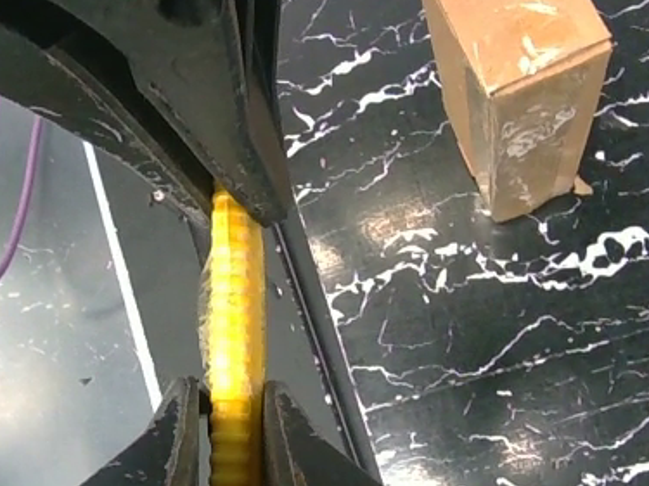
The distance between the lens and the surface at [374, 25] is 52.0 cm.
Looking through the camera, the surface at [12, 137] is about 57.0 cm away.
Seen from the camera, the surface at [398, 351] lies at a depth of 46.0 cm.
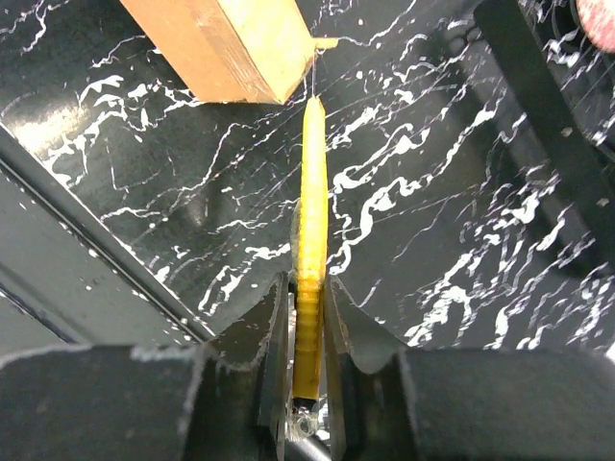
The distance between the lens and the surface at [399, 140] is 37.5 cm.
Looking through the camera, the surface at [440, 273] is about 40.5 cm away.
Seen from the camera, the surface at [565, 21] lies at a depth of 44.5 cm.
